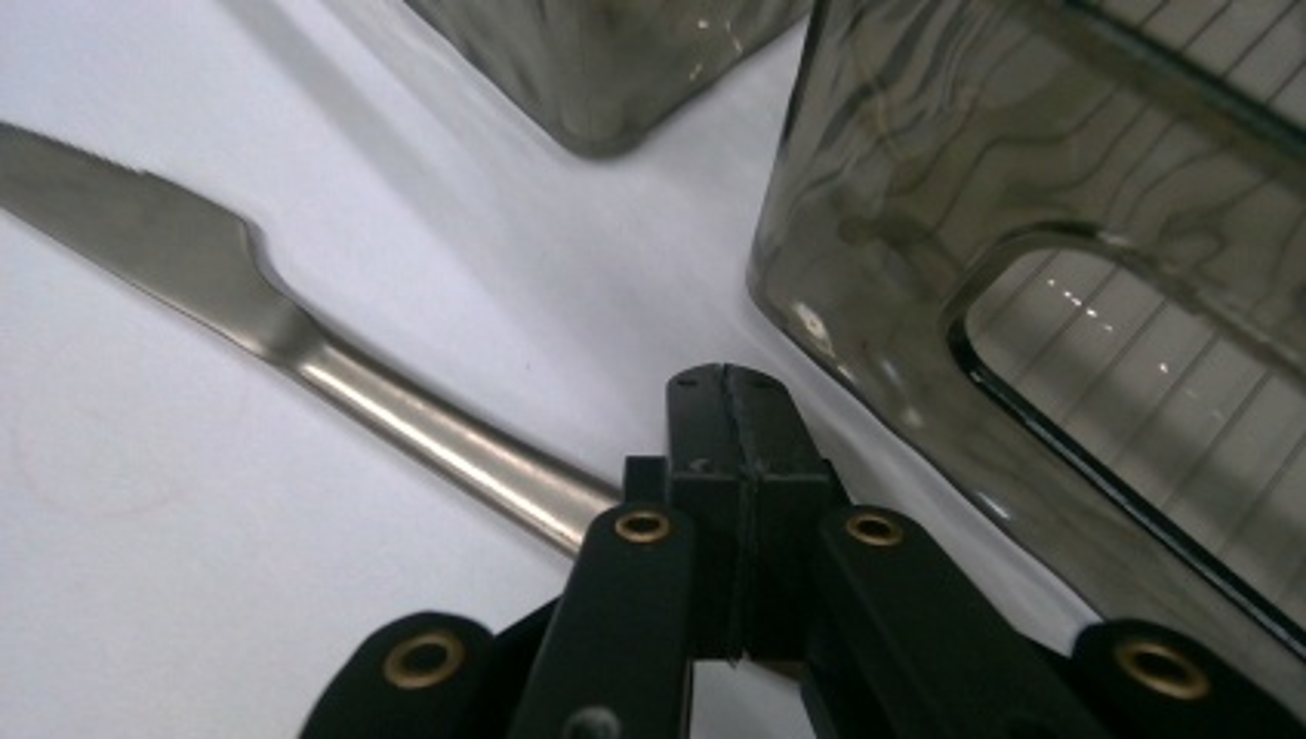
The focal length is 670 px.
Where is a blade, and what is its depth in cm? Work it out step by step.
Pixel: (137, 223)
Endpoints: (123, 275), (173, 187)
Size in the image = √((173 - 123)² + (275 - 187)²) = 101 px
Actual size ≈ 2.0 cm
Distance from the camera = focal length · actual size / size in the image = 670 · 2.0 / 101 = 13.3 cm
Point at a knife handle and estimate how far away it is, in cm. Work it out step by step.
Pixel: (528, 484)
Endpoints: (431, 470), (464, 411)
Size in the image = √((464 - 431)² + (470 - 411)²) = 68 px
Actual size ≈ 1.1 cm
Distance from the camera = focal length · actual size / size in the image = 670 · 1.1 / 68 = 10.8 cm
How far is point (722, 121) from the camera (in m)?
0.139
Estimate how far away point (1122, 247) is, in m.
0.059
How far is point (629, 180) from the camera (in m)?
0.133
